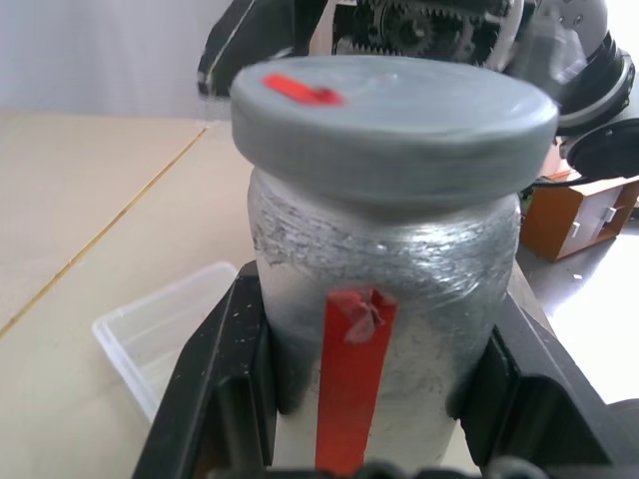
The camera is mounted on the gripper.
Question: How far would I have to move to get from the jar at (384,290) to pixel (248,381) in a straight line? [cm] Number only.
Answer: 2.5

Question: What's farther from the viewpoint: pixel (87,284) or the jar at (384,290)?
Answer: pixel (87,284)

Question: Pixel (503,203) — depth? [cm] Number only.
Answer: 5.7

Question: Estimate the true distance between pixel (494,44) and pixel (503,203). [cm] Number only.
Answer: 8.1

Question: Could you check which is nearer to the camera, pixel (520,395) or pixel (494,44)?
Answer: pixel (520,395)

